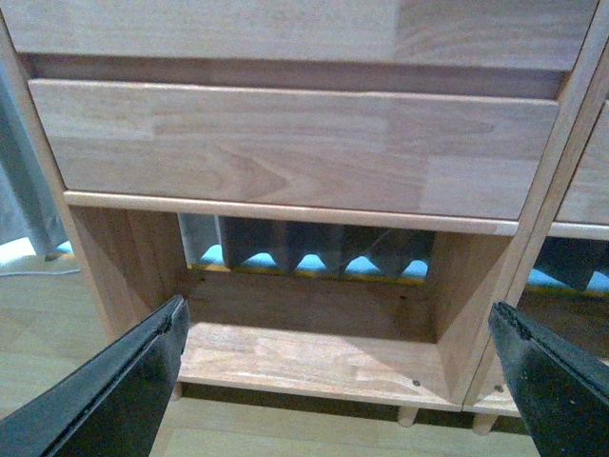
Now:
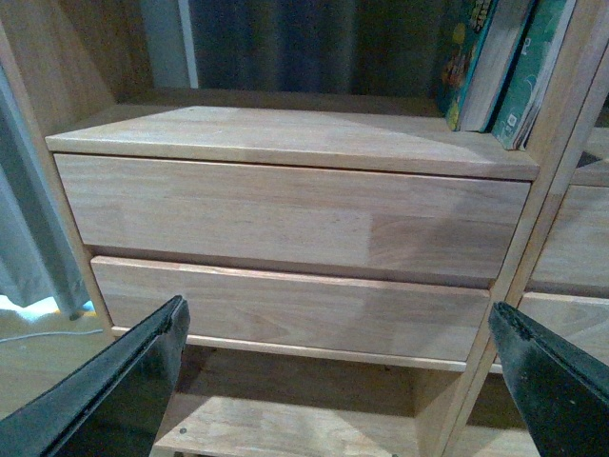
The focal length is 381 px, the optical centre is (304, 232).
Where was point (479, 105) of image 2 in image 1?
hidden
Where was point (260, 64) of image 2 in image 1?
hidden
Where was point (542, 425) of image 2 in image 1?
on the gripper
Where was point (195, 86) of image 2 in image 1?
hidden
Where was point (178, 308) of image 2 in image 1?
on the gripper
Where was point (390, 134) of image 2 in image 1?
hidden
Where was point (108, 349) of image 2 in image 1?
on the gripper
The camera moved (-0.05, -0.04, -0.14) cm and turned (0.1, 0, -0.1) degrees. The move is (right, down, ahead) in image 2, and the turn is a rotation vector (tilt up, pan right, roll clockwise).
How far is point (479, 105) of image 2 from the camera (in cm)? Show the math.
Same point in image 1: hidden, so can't triangulate
Depth ≈ 46.4 cm
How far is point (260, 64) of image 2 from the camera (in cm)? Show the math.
Same point in image 1: hidden, so can't triangulate
Depth ≈ 77.3 cm
